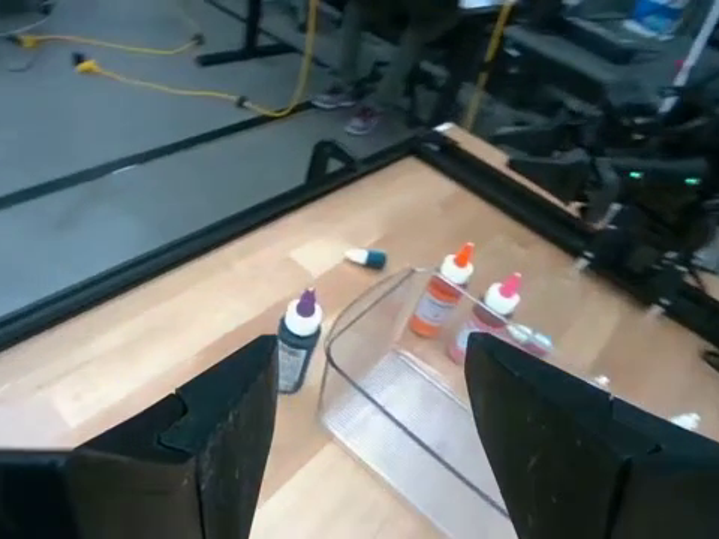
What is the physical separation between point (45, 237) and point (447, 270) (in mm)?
1599

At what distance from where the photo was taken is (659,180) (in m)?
0.55

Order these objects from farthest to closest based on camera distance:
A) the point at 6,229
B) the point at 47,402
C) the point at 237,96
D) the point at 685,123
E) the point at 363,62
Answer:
the point at 363,62
the point at 237,96
the point at 6,229
the point at 685,123
the point at 47,402

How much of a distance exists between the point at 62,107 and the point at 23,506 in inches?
103.94

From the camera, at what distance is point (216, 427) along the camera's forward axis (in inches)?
2.46

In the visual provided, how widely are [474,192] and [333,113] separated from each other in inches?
87.24

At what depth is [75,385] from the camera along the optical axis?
377 millimetres

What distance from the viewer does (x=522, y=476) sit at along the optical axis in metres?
0.07

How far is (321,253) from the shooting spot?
0.58 m

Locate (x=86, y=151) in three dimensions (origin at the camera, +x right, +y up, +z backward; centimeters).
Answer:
(-116.5, 50.1, -196.3)

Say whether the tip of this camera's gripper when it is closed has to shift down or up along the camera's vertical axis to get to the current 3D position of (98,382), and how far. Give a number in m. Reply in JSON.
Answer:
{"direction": "down", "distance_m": 0.075}

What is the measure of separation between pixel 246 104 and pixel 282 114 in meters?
0.21

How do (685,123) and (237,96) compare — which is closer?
(685,123)

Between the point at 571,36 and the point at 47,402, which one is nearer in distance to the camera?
the point at 47,402

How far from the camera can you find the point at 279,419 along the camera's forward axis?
412 millimetres

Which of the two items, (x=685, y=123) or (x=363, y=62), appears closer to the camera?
(x=685, y=123)

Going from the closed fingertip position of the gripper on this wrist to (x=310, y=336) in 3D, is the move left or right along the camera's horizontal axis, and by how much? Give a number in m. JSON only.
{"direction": "left", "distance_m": 0.040}

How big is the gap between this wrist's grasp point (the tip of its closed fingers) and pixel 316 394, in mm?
348

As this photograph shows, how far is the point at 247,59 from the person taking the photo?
120.92 inches

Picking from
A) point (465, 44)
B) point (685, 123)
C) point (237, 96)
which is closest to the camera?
point (685, 123)

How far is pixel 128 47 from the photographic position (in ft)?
9.02

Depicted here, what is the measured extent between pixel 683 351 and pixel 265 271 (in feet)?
1.73

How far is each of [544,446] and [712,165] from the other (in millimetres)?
605

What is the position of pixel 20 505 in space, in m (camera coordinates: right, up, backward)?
(-0.025, -0.018, -0.033)

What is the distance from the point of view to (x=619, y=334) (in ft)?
2.06

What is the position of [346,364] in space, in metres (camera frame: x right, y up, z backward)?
(-0.014, -0.093, -0.474)

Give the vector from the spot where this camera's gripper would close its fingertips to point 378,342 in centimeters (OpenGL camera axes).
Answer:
(1.8, -5.5, -39.6)
